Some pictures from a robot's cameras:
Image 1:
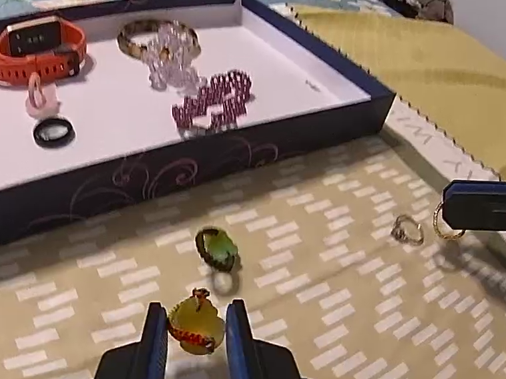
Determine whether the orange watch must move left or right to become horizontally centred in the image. Right
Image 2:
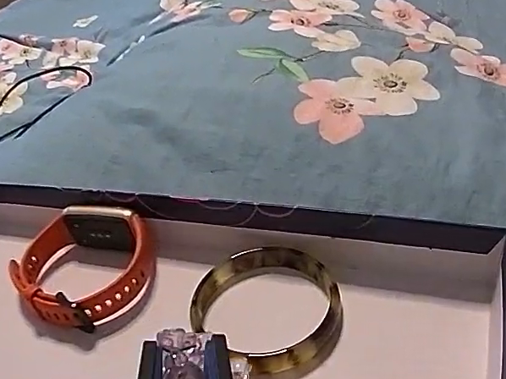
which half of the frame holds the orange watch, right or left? Left
